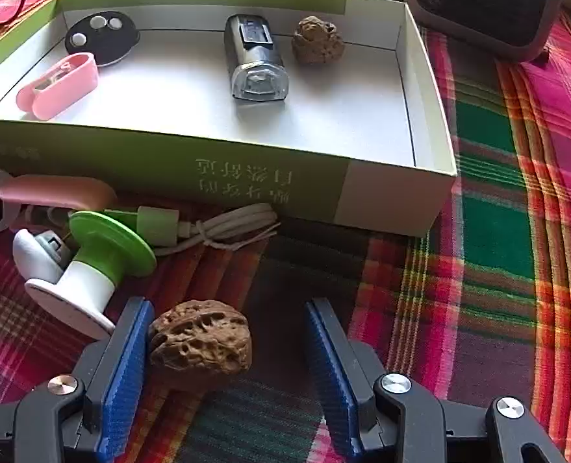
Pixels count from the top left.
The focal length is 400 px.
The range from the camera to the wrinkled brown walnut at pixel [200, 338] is 10.2 centimeters.
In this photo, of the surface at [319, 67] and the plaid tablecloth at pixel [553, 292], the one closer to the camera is the plaid tablecloth at pixel [553, 292].
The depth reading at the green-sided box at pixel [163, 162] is 13.4 centimeters.
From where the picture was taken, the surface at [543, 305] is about 13.7 centimeters away.
